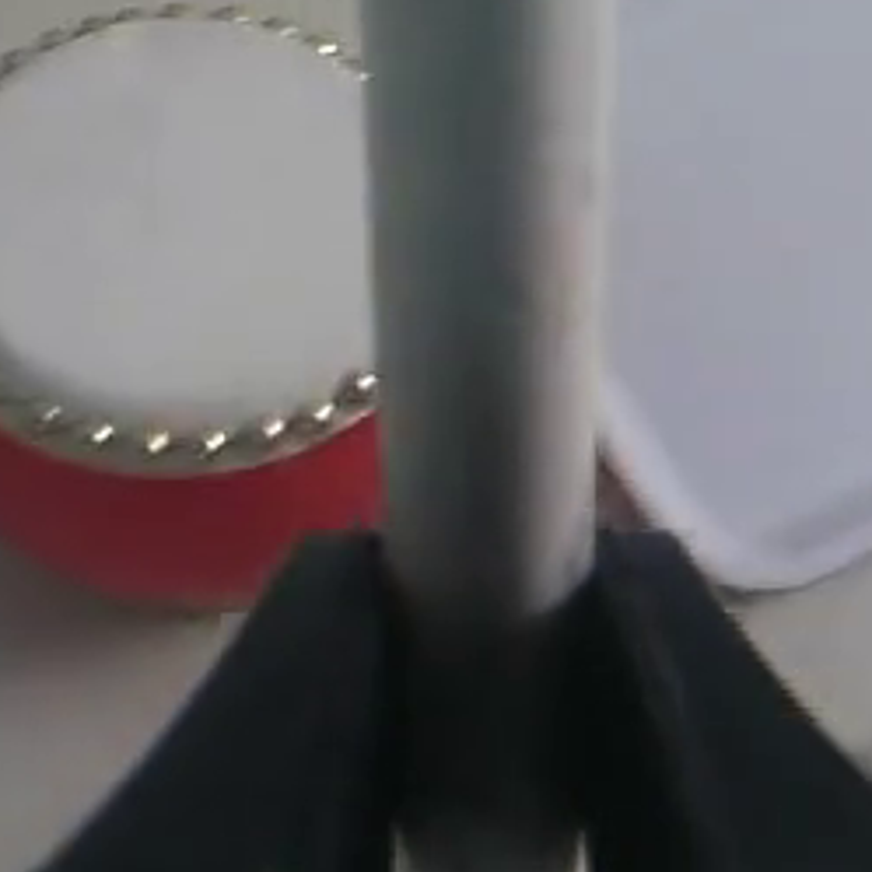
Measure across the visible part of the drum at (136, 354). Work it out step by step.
True size ≈ 13.7 cm
Edge pixels: (121, 14), (147, 598)
Size in pixels = √((147 − 121)² + (598 − 14)²) = 585 px
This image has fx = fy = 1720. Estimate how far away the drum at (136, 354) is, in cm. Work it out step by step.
Distance = focal length × true size / size in pixels = 1720 × 13.7 / 585 = 40.3 cm
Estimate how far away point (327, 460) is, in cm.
37.1
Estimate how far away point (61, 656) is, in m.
0.432
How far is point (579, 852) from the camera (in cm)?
11.1
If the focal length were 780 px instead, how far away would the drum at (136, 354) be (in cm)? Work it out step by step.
Distance = focal length × true size / size in pixels = 780 × 13.7 / 585 = 18.3 cm
